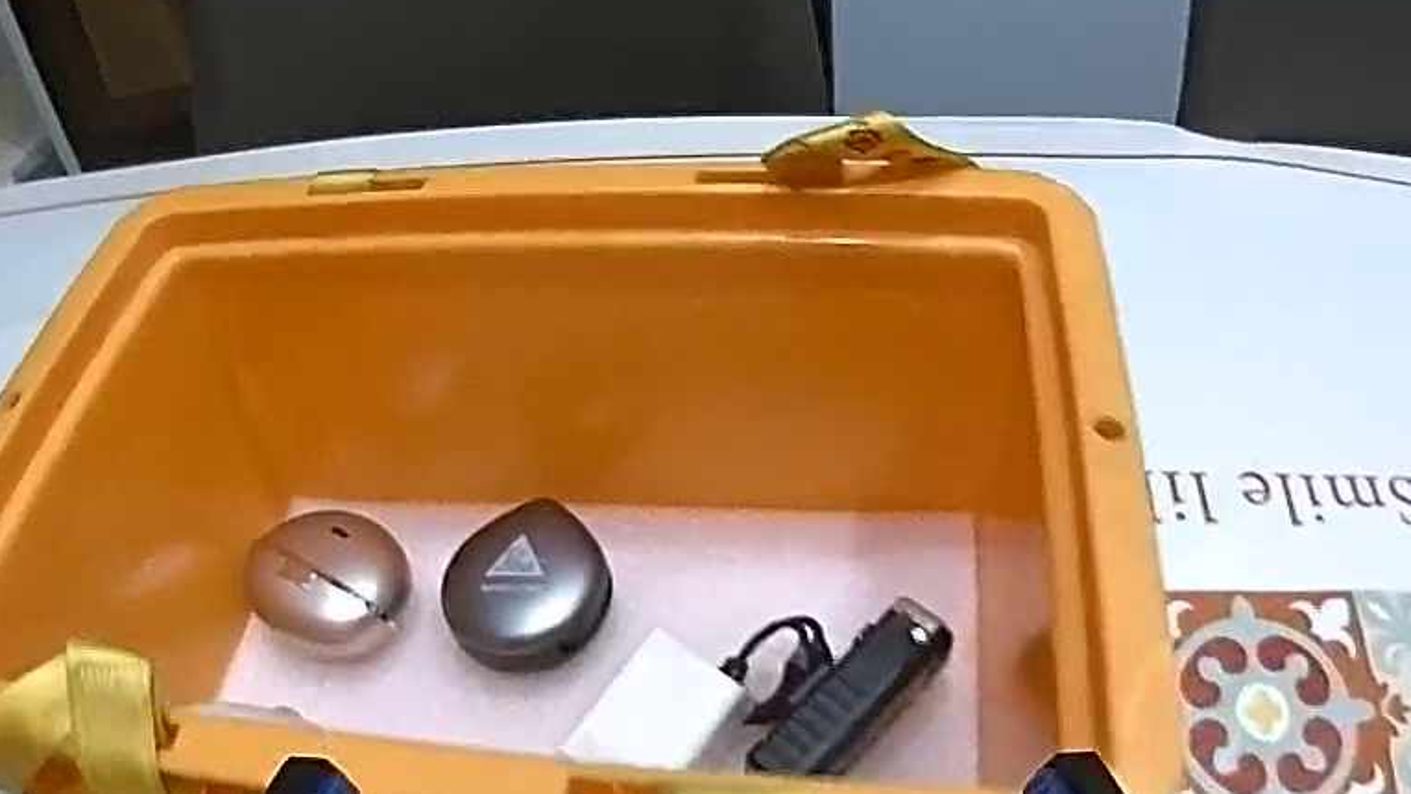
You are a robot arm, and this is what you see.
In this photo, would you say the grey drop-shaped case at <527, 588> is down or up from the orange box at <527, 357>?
Down.

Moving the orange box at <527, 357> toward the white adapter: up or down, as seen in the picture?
Down.

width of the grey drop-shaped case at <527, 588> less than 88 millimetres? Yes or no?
Yes.

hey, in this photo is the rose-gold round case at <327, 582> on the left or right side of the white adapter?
Left.

